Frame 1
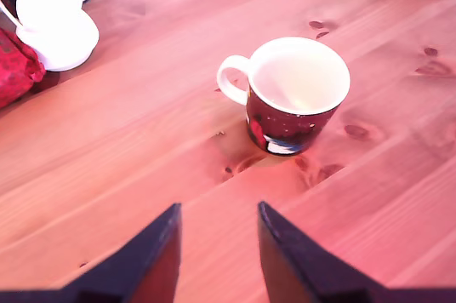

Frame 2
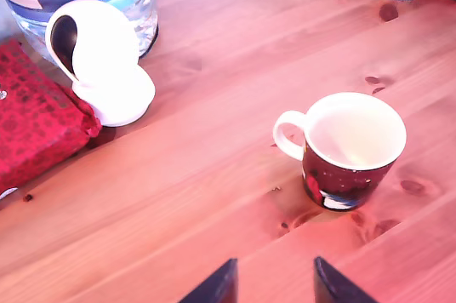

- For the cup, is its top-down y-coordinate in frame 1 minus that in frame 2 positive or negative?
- negative
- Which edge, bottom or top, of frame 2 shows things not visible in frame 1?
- top
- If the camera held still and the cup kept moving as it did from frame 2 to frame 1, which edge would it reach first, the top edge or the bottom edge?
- the top edge
